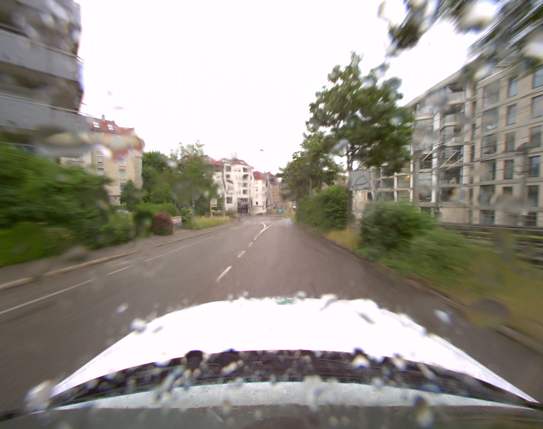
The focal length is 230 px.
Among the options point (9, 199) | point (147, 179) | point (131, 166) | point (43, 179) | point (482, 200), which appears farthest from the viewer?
point (147, 179)

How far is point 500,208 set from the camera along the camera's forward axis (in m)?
24.9

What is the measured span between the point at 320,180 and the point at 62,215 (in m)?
17.6

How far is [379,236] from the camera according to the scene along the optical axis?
677 centimetres

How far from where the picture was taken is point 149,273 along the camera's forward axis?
6.39m

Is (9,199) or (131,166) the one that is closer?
(9,199)

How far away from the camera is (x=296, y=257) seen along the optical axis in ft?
27.1

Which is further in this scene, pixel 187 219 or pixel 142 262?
pixel 187 219

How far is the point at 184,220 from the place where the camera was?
22828 mm

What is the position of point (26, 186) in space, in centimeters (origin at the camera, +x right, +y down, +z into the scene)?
(-871, -99, 822)

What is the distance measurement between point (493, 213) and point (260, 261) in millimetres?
34176

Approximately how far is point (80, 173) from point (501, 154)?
37.0 m

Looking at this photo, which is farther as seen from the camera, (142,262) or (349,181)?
(349,181)

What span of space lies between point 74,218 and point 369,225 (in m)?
11.3

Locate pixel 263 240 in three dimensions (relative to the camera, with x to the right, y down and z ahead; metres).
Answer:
(-0.43, 1.55, 13.70)

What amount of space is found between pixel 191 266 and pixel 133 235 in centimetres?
780

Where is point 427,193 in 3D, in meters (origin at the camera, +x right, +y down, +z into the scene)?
(27.38, -3.67, 39.24)

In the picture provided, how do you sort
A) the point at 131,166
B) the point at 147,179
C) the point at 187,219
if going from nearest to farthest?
the point at 187,219 < the point at 131,166 < the point at 147,179

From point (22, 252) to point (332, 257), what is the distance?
10.1m

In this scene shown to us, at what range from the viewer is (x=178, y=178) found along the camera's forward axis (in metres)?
41.7

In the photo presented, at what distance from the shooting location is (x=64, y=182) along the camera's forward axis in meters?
9.19

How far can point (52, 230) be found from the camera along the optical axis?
28.0 feet

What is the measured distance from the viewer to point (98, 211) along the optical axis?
10.6 metres
